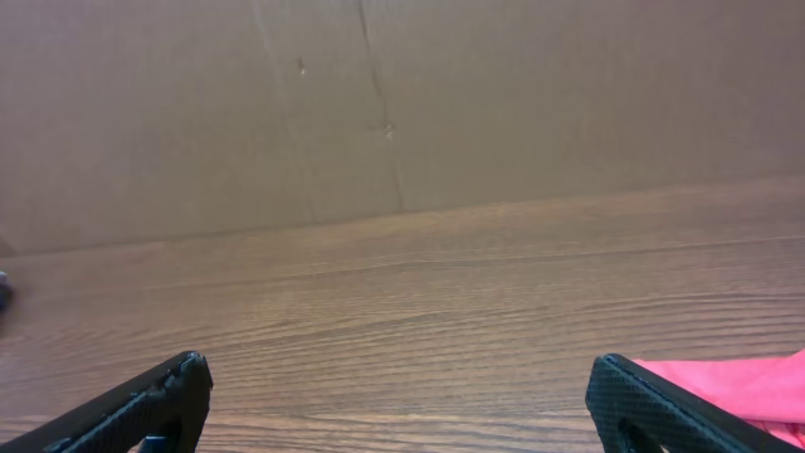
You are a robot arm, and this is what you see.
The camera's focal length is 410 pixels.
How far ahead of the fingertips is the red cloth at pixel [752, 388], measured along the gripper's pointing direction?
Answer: 12.9 centimetres.
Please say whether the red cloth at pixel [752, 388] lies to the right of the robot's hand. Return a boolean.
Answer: True
